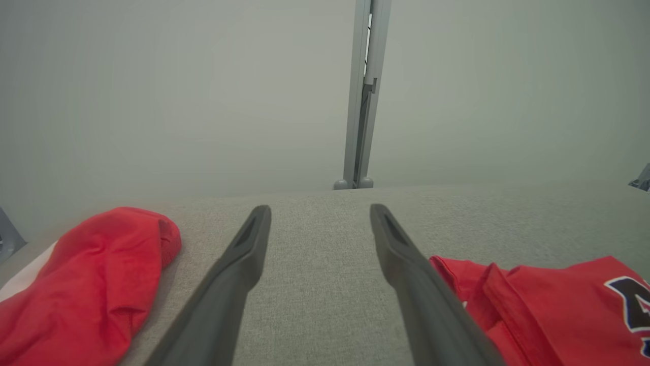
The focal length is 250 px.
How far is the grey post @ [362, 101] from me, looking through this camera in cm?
61.9

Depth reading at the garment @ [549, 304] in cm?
16.5

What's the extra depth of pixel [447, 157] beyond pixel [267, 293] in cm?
49.1

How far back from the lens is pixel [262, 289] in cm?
22.4

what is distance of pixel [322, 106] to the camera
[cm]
59.7

